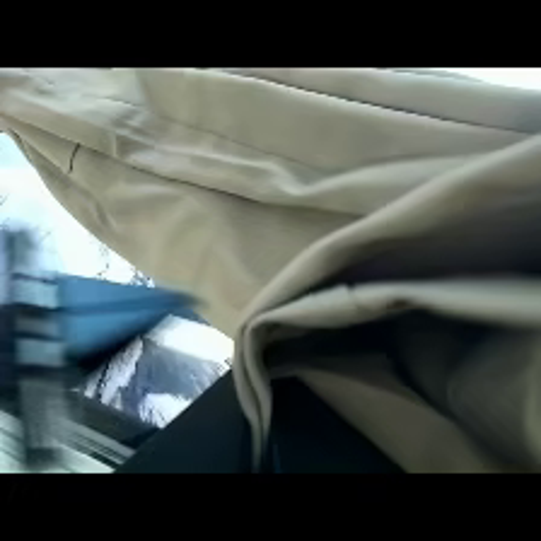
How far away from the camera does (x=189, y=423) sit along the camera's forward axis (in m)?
0.12

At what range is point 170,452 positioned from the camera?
10.6 cm

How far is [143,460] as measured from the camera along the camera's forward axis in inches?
4.07

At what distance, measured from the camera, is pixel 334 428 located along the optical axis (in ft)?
0.39

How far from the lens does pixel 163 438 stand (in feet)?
0.37

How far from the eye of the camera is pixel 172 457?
105 mm
